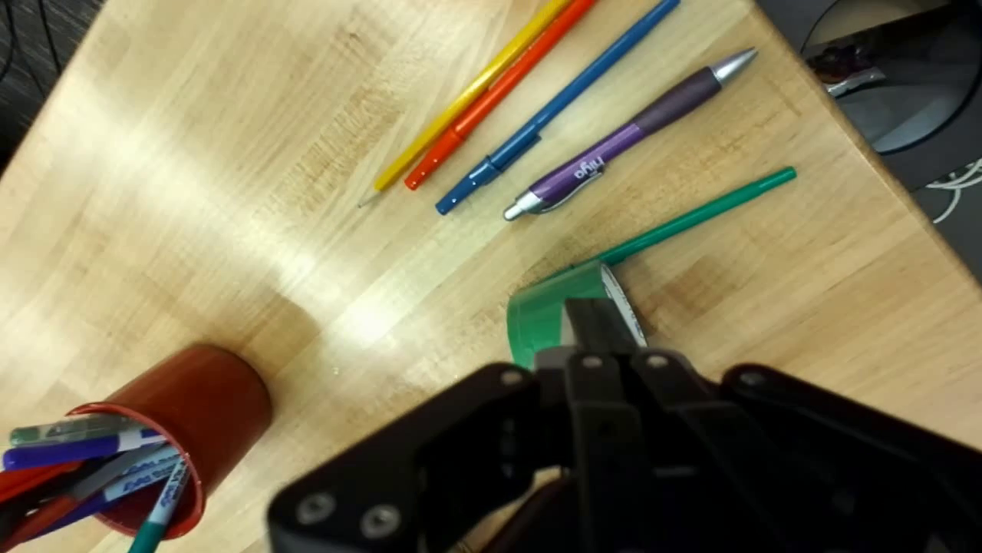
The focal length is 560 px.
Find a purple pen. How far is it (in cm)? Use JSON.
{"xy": [554, 189], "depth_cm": 28.3}
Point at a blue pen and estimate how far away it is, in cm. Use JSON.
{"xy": [523, 139], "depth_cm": 28.1}
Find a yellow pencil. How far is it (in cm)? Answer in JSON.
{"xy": [451, 114], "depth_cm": 28.4}
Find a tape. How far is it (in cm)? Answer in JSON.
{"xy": [588, 281], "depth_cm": 25.7}
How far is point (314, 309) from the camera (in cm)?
34.6
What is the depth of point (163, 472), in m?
0.337
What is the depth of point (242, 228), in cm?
33.6
